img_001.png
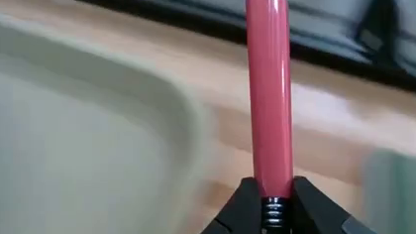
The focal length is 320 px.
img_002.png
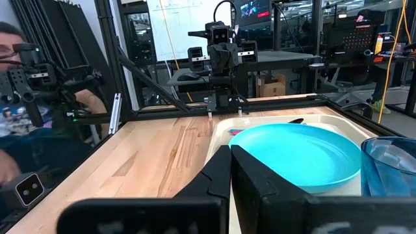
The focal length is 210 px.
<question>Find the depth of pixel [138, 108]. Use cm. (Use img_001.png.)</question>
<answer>24.0 centimetres</answer>
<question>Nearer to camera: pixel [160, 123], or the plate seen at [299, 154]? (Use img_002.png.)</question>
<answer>the plate seen at [299, 154]</answer>
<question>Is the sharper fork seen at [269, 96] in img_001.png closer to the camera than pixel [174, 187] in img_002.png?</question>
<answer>yes</answer>
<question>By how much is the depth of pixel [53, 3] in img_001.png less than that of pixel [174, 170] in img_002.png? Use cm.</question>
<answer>13.8 centimetres</answer>
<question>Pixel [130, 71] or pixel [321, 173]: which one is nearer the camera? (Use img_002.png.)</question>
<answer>pixel [321, 173]</answer>
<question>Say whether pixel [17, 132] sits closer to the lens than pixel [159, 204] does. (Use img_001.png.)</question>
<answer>no</answer>
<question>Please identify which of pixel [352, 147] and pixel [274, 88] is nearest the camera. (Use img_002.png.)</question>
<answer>pixel [352, 147]</answer>
